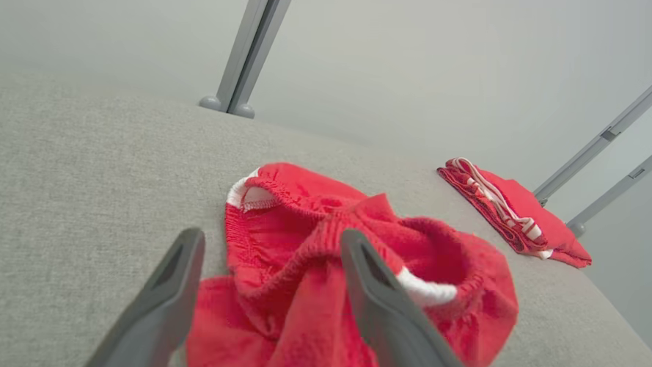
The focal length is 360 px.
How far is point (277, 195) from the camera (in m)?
0.231
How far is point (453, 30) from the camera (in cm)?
67.4
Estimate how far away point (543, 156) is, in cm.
101.7
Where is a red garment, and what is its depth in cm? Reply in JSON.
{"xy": [537, 233], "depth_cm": 41.5}
